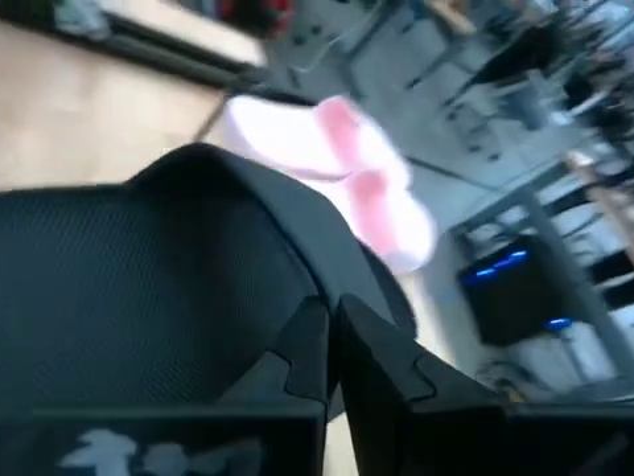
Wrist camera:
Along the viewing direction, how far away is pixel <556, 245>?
2405mm
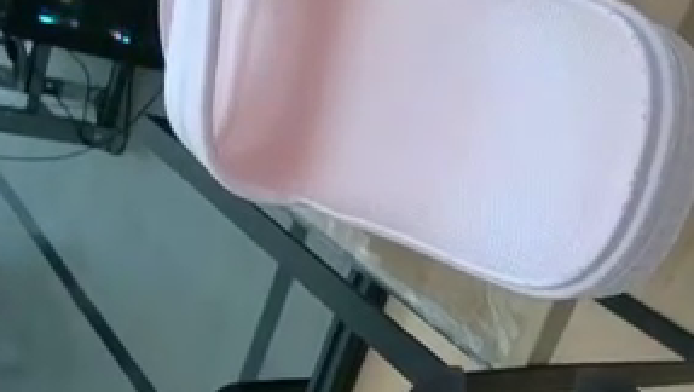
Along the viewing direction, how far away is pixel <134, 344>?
2607mm
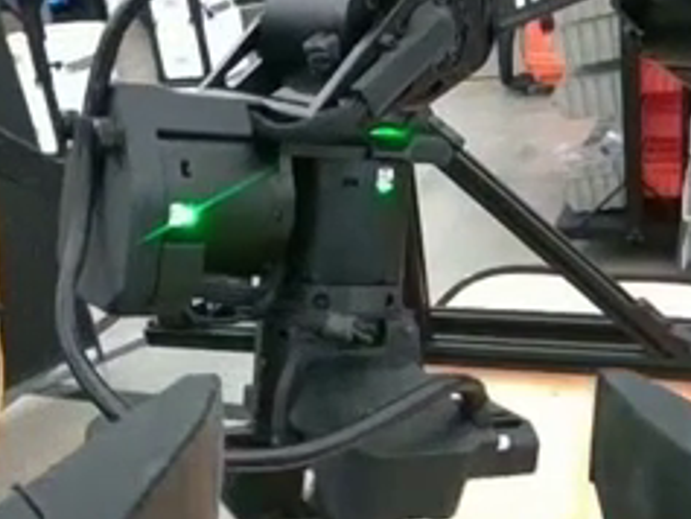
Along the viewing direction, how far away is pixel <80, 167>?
317mm
